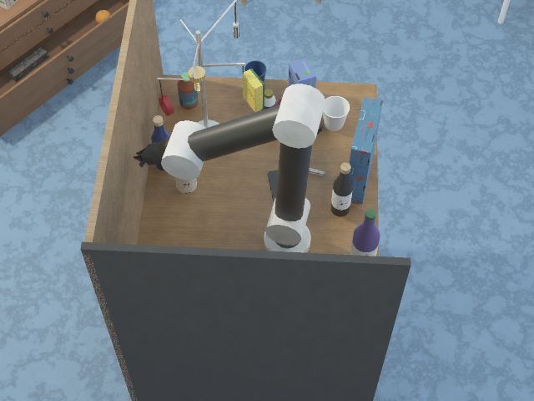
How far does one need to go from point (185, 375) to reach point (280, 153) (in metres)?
0.802

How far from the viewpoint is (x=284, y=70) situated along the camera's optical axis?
4391 millimetres

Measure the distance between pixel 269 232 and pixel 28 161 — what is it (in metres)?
1.803

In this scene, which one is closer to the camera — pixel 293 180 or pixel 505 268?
pixel 293 180

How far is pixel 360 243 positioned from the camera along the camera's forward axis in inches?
102.20

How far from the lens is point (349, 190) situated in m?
2.751

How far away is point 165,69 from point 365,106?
6.072 ft

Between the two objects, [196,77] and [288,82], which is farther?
[288,82]

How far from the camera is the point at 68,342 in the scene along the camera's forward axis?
362.5 cm

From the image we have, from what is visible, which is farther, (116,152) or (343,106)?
(343,106)

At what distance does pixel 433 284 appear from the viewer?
148.38 inches

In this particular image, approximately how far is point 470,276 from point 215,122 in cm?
137.9

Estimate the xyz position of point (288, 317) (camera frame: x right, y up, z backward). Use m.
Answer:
(0.056, -0.304, -2.389)

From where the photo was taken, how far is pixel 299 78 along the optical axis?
2.957 m

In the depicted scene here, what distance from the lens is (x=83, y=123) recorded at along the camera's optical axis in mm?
4215

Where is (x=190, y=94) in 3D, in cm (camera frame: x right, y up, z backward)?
(-25.3, 35.0, -303.4)

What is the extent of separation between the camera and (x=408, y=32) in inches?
178.16
